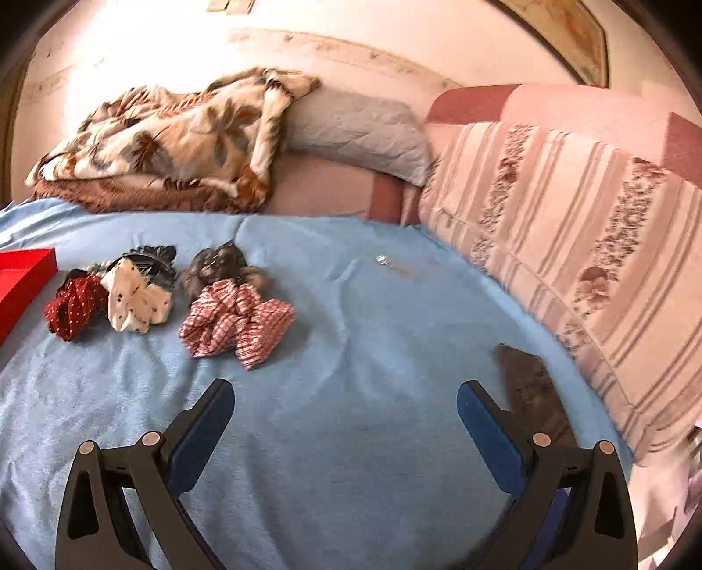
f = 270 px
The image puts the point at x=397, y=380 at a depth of 222 mm.
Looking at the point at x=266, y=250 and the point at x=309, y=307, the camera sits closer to the point at x=309, y=307.
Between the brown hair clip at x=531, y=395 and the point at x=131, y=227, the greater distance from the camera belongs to the point at x=131, y=227.
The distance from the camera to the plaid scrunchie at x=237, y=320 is 200 mm.
